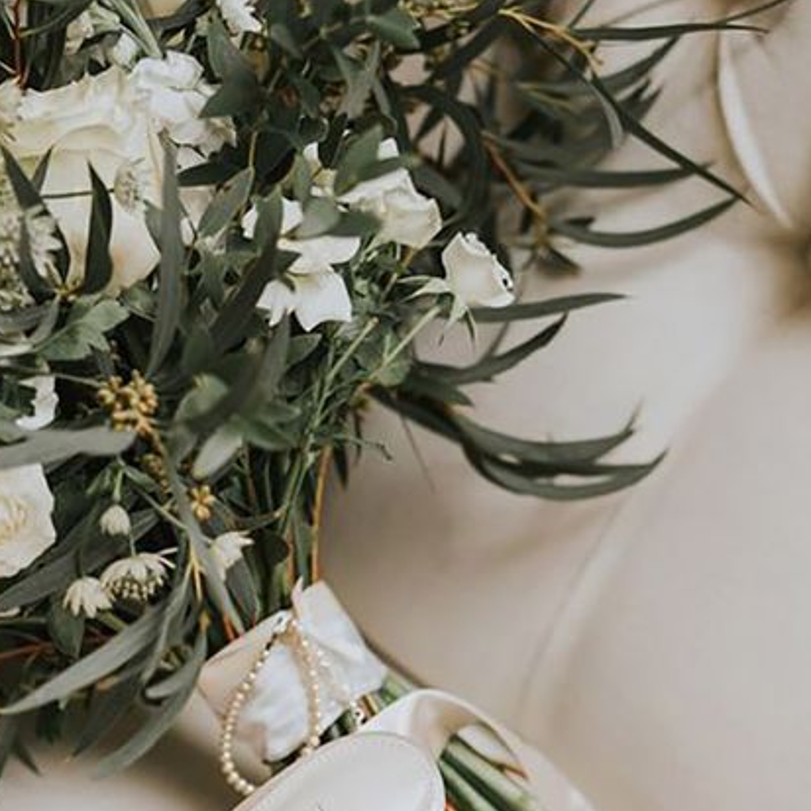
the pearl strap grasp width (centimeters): 5.4
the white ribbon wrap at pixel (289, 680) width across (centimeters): 5.1
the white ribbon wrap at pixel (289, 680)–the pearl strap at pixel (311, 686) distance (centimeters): 0.7
